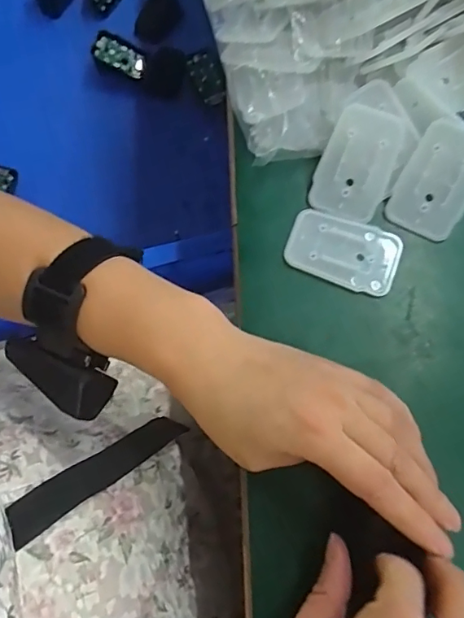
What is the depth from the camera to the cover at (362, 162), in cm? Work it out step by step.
Edge pixels: (377, 109), (337, 216)
True size parallel to the image plane ≈ 7.3 cm
Size in the image = √((377 − 337)² + (216 − 109)²) = 114 px
Focal length ≈ 490 px
Distance from the camera = focal length × true size ÷ size in the image = 490 × 7.3 ÷ 114 = 31.4 cm
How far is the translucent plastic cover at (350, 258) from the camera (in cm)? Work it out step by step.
Edge pixels: (289, 234), (397, 270)
True size parallel to the image plane ≈ 7.3 cm
Size in the image = √((397 − 289)² + (270 − 234)²) = 114 px
Distance from the camera = focal length × true size ÷ size in the image = 490 × 7.3 ÷ 114 = 31.4 cm
